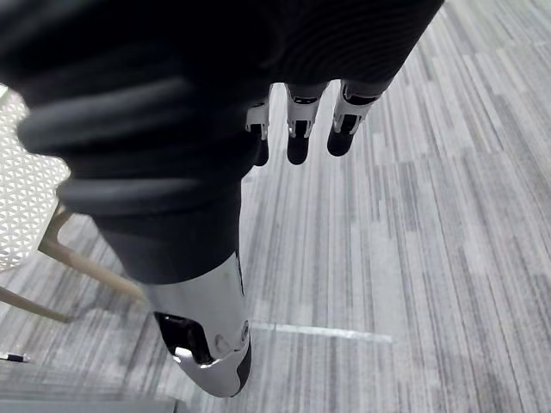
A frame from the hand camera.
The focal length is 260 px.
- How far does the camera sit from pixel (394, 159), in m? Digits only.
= 0.762
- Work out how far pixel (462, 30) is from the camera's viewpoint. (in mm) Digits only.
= 994
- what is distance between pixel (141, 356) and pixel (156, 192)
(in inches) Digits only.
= 30.3
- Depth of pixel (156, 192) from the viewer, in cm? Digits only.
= 4.5
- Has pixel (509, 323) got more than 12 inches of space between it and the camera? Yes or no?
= yes
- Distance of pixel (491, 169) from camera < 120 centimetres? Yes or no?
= yes
